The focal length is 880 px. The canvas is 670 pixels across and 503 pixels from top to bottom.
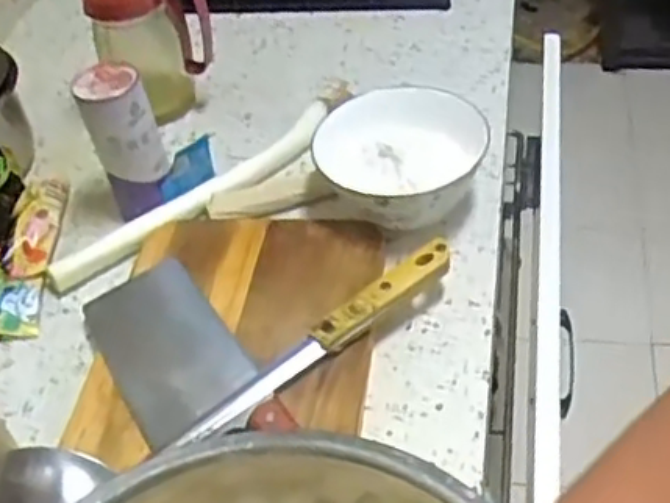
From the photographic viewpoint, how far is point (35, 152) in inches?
35.08

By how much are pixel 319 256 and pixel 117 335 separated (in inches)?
6.77

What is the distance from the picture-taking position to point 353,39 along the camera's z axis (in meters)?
0.96

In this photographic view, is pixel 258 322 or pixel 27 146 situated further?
pixel 27 146

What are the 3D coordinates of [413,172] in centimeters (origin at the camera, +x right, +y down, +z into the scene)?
(6.2, -6.2, 69.4)

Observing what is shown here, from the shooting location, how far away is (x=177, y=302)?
2.386ft

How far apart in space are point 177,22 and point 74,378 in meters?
0.36

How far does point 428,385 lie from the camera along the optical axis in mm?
627

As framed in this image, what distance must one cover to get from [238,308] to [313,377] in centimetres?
9.2

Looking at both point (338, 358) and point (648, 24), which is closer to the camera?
point (338, 358)

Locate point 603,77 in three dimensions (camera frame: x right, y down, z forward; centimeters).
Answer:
(73.7, -47.8, 238.9)

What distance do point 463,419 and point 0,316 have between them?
0.38m

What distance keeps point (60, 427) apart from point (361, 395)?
0.736ft

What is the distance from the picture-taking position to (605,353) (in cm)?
168.4

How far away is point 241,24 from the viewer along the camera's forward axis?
1.02 metres

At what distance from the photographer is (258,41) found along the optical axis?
3.259 ft

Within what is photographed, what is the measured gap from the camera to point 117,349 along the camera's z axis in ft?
2.33

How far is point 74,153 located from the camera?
87.3 centimetres

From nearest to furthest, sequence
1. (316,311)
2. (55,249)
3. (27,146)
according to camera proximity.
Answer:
(316,311) < (55,249) < (27,146)

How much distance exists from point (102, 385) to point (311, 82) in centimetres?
41.0

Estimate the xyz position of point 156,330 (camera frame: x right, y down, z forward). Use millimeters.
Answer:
(-144, 64, 722)

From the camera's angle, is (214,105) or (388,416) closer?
(388,416)

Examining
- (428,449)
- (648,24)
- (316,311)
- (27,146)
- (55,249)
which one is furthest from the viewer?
(648,24)
